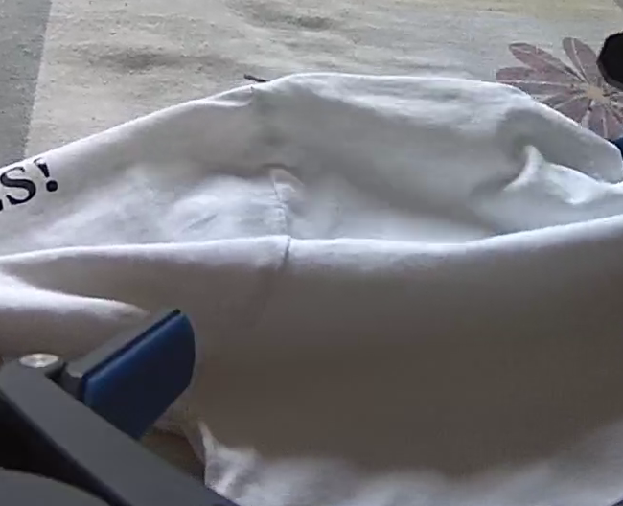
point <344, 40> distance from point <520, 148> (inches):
4
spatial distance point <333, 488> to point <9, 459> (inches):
4
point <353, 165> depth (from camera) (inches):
11
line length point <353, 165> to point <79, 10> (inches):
6
